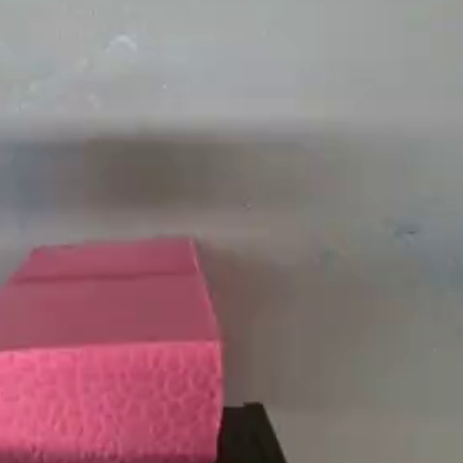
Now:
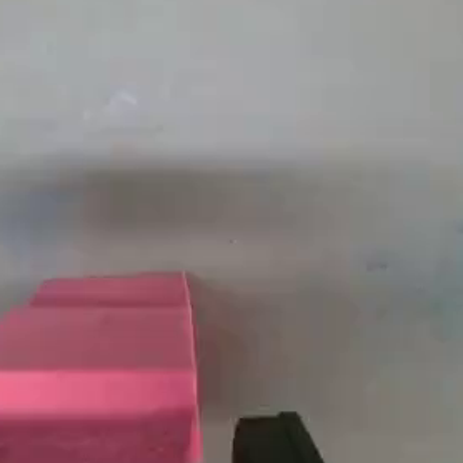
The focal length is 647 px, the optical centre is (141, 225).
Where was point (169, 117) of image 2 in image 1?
[171, 69]
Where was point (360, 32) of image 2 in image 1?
out of view
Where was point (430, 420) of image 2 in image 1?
[457, 401]
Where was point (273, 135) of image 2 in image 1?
[288, 89]
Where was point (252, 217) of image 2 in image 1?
[264, 181]
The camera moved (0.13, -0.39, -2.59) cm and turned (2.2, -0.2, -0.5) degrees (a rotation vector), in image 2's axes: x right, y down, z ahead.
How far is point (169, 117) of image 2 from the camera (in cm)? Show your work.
In image 1: (171, 69)
Lens distortion: small
With the camera's turn undone = (171, 69) rotated by (-2.2, 0.2, 0.5) degrees = (174, 95)
Parallax in y = 95 - 117 = -22 px
Pixels from centre = 95 - 225 = -130 px
Depth = (focal length × move down - pixels from centre × move ahead) / parallax = (647 × (-0.39) - (-130) × (-2.59)) / (-22) = (-252.33 - 336.7) / (-22) = -589.03 / (-22) = 26.8 cm
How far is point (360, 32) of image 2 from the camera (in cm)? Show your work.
In image 1: out of view, so can't triangulate
Estimated depth ≈ 26.2 cm
